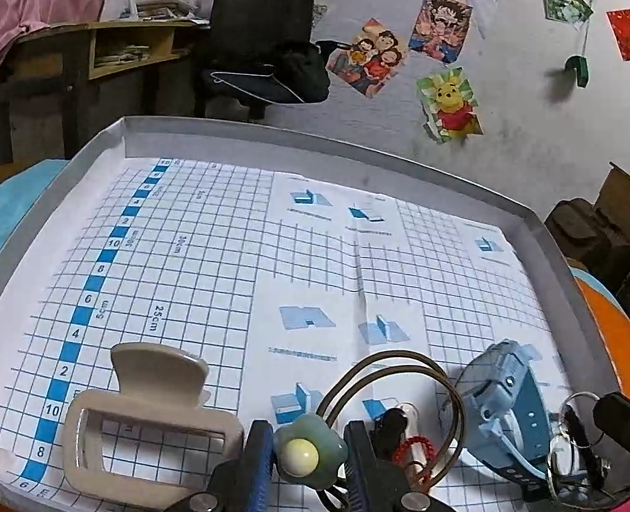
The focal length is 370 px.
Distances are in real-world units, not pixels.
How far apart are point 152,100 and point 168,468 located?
2.026 meters

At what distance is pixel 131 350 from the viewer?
10.2cm

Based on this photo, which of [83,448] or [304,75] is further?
[304,75]

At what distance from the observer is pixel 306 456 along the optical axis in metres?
0.096

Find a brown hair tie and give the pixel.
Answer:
(392,375)

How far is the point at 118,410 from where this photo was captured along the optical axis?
0.099 meters

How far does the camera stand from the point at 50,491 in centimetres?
9.1

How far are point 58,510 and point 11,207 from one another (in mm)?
416

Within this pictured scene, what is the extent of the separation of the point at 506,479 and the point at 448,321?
96mm

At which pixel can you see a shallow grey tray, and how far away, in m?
(30,231), 0.155 m

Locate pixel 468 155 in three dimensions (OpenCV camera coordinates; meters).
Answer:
(0.829, -0.586, 1.878)

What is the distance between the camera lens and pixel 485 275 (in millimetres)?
245

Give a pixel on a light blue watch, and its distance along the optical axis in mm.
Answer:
[506,400], 128 mm

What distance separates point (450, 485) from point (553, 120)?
7.216 feet

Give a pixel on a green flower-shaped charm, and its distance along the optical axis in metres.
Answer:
(307, 451), 0.097 metres

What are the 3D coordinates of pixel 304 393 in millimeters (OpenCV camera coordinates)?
(-4, 58, 150)

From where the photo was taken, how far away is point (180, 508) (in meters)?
0.060

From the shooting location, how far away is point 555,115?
166.9 cm

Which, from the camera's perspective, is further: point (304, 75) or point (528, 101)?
point (528, 101)

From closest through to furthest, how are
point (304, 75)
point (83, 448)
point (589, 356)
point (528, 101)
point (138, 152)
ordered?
point (83, 448), point (589, 356), point (138, 152), point (304, 75), point (528, 101)

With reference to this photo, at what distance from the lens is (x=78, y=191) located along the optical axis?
0.646 ft
